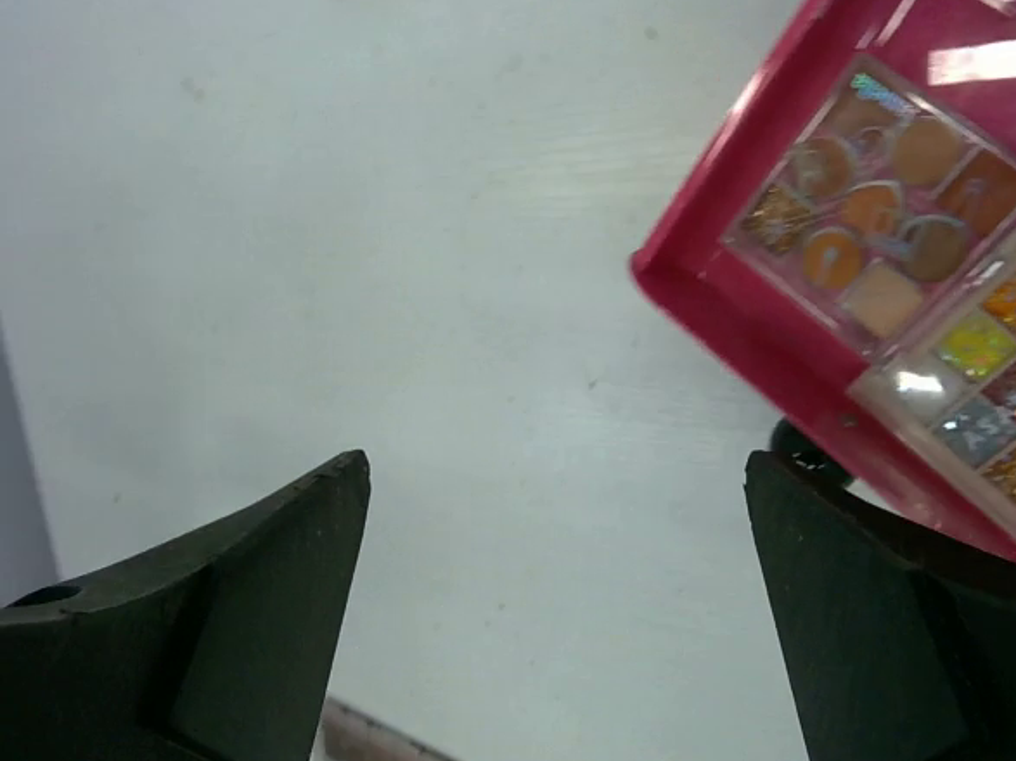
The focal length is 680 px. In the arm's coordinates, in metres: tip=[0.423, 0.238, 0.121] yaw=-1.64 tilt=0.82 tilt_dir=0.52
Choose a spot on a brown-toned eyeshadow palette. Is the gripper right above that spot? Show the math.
Brown-toned eyeshadow palette: at (883, 203)
Spot straight below the gripper: (729, 367)
Gap right in the picture ≈ 0.051 m
Gap up in the picture ≈ 0.059 m
Picture right, in the arm's axes = (cos(yaw), sin(yaw)) = (cos(-1.64), sin(-1.64)) = (-0.069, -0.998)
Picture up, in the arm's axes = (-sin(yaw), cos(yaw)) = (0.998, -0.069)
Move = gap right × picture right + gap up × picture up = 0.051 × (-0.069, -0.998) + 0.059 × (0.998, -0.069) = (0.055, -0.055) m
New position = tip + move = (0.423, 0.238) + (0.055, -0.055) = (0.478, 0.183) m
Length of the move = √(0.055² + (-0.055)²) = 0.078 m
Lined up (within 0.02 m)? 0.078 ≥ 0.02, so no
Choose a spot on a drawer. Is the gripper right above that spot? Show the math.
Drawer: at (762, 341)
Spot straight below the gripper: (729, 367)
Gap right in the picture ≈ 0.016 m
Gap up in the picture ≈ 0.013 m
Picture right, in the arm's axes = (cos(yaw), sin(yaw)) = (cos(-1.64), sin(-1.64)) = (-0.069, -0.998)
Picture up, in the arm's axes = (-sin(yaw), cos(yaw)) = (0.998, -0.069)
Move = gap right × picture right + gap up × picture up = 0.016 × (-0.069, -0.998) + 0.013 × (0.998, -0.069) = (0.012, -0.017) m
New position = tip + move = (0.423, 0.238) + (0.012, -0.017) = (0.435, 0.221) m
Length of the move = √(0.012² + (-0.017)²) = 0.021 m
Lined up (within 0.02 m)? 0.021 ≥ 0.02, so no
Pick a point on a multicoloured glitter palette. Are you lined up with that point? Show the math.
Multicoloured glitter palette: at (1015, 384)
Spot straight below the gripper: (729, 367)
Gap right in the picture ≈ 0.091 m
Gap up in the picture ≈ 0.005 m (as if seen from straight overhead; perspective puts the point's pixel below the landing spot)
Picture right, in the arm's axes = (cos(yaw), sin(yaw)) = (cos(-1.64), sin(-1.64)) = (-0.069, -0.998)
Picture up, in the arm's axes = (-sin(yaw), cos(yaw)) = (0.998, -0.069)
Move = gap right × picture right + gap up × picture up = 0.091 × (-0.069, -0.998) + 0.005 × (0.998, -0.069) = (-0.001, -0.091) m
New position = tip + move = (0.423, 0.238) + (-0.001, -0.091) = (0.422, 0.147) m
Length of the move = √((-0.001)² + (-0.091)²) = 0.091 m
Lined up (within 0.02 m)? 0.091 ≥ 0.02, so no
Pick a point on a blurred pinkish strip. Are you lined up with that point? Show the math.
Blurred pinkish strip: at (372, 742)
Spot straight below the gripper: (729, 367)
Gap right in the picture ≈ -0.210 m
Gap up in the picture ≈ -0.255 m
Picture right, in the arm's axes = (cos(yaw), sin(yaw)) = (cos(-1.64), sin(-1.64)) = (-0.069, -0.998)
Picture up, in the arm's axes = (-sin(yaw), cos(yaw)) = (0.998, -0.069)
Move = gap right × picture right + gap up × picture up = -0.210 × (-0.069, -0.998) + (-0.255) × (0.998, -0.069) = (-0.240, 0.227) m
New position = tip + move = (0.423, 0.238) + (-0.240, 0.227) = (0.183, 0.465) m
Length of the move = √((-0.240)² + 0.227²) = 0.330 m
Lined up (within 0.02 m)? 0.330 ≥ 0.02, so no
